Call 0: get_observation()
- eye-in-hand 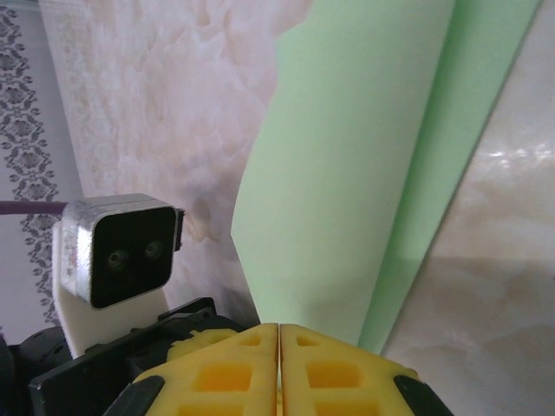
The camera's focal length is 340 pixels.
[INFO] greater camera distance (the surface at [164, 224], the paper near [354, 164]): surface at [164, 224]
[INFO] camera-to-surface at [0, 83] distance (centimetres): 60.5
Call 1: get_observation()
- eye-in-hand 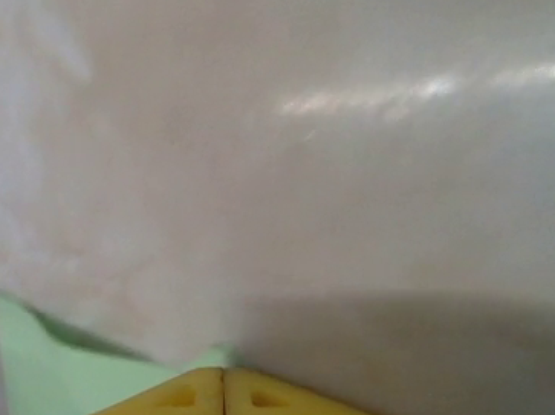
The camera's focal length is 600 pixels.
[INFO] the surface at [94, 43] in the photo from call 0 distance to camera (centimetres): 33.7
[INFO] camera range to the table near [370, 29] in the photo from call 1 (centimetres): 6.5
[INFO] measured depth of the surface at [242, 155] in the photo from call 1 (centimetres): 8.1
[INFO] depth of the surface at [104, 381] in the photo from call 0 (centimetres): 13.7
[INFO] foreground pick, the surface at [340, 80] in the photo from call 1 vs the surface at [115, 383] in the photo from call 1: surface at [340, 80] in the photo from call 1
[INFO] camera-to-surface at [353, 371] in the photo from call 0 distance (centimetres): 7.0
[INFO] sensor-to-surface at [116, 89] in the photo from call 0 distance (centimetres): 30.3
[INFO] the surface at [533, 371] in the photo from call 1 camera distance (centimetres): 6.5
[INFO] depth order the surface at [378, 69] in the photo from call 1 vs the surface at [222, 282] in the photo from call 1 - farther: surface at [222, 282] in the photo from call 1
